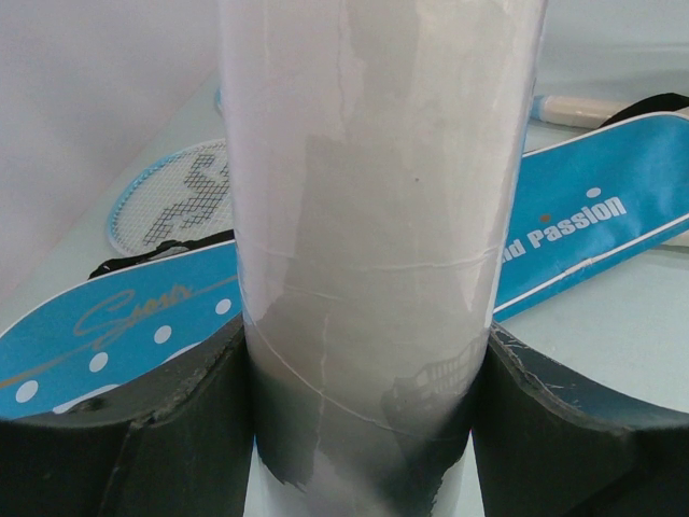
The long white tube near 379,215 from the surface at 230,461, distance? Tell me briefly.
About 3 in apart.
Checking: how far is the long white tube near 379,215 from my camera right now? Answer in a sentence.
It's about 3 in away.
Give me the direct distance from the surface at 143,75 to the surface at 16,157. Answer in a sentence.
They're about 8 in apart.
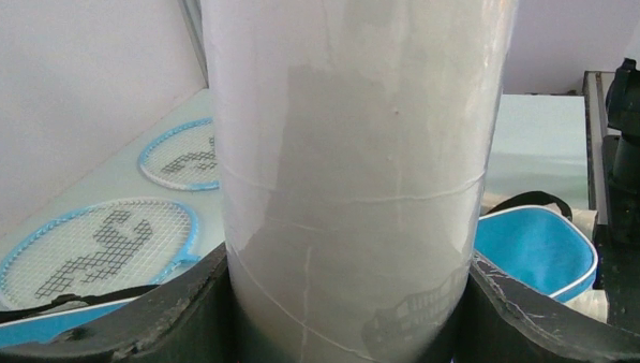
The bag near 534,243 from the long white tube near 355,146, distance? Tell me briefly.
About 14 in apart.
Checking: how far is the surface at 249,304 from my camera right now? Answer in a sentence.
It's about 4 in away.
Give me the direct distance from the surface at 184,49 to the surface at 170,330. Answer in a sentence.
They're about 37 in apart.
